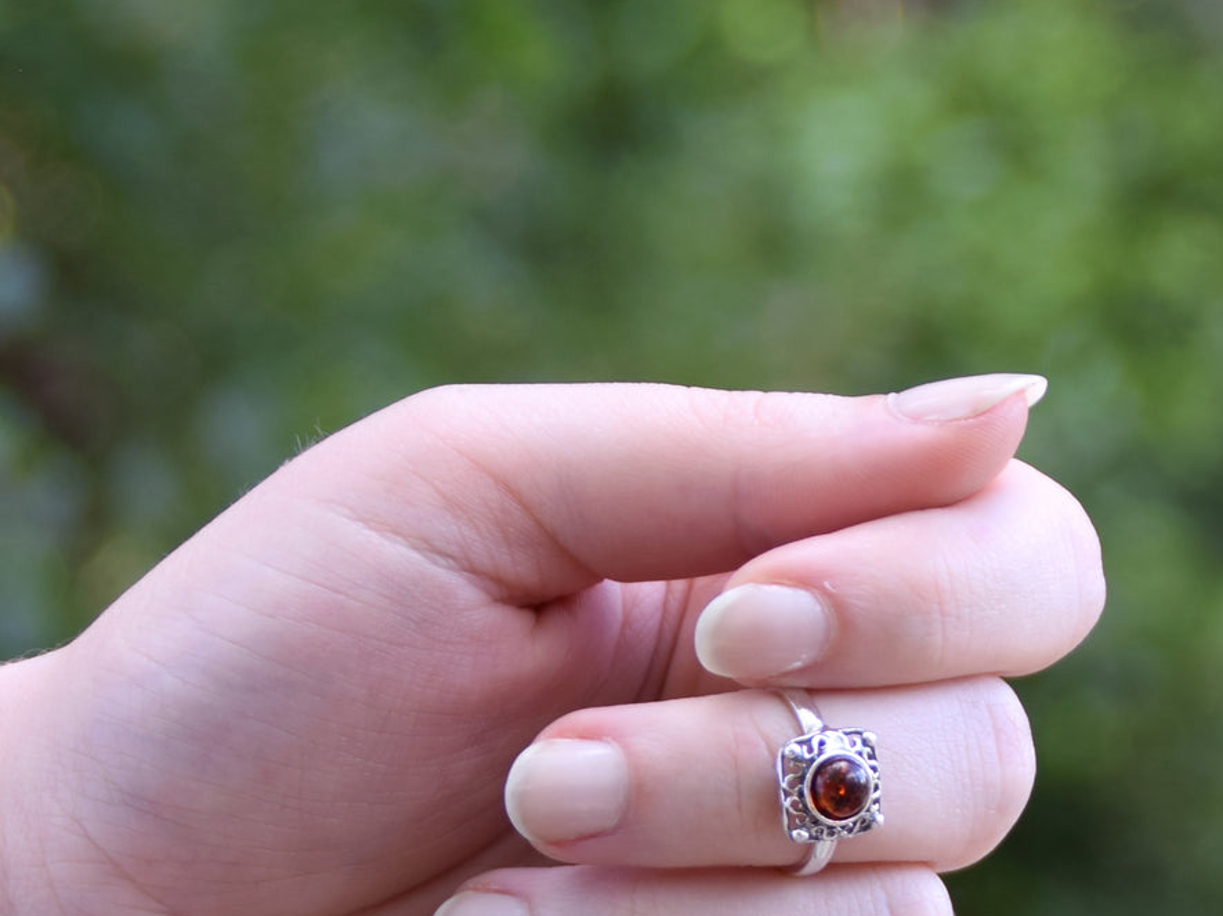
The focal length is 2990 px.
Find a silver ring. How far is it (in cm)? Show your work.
Location: (827, 782)
Edge pixels: (806, 692), (827, 866)
Span in the image = sqrt((827 - 806)^2 + (866 - 692)^2) = 175 px
True span ≈ 1.8 cm
Depth = focal length * true span / span in the image = 2990 * 1.8 / 175 = 30.8 cm
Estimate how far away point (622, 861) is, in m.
0.311
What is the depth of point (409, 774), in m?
0.322
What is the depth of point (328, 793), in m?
0.318
